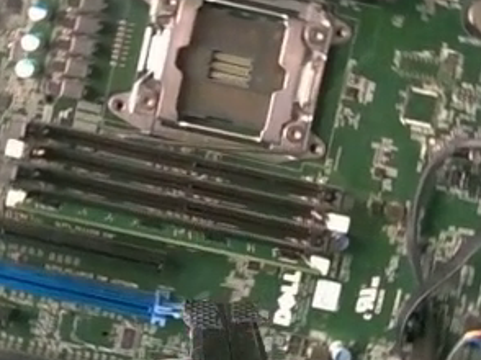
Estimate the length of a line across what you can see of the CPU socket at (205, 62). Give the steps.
Real size ≈ 8.4 cm
Endpoints: (143, 49), (319, 86)
Apparent size = √((319 - 143)² + (86 - 49)²) = 180 px
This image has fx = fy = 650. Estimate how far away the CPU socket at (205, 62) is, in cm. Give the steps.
Depth = focal length · real size / apparent size = 650 · 8.4 / 180 = 30.3 cm
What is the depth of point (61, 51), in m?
0.30
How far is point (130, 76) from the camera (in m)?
0.31
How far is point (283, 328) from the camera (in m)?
0.31
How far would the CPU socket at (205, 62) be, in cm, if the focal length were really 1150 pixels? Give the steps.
Depth = focal length · real size / apparent size = 1150 · 8.4 / 180 = 53.7 cm
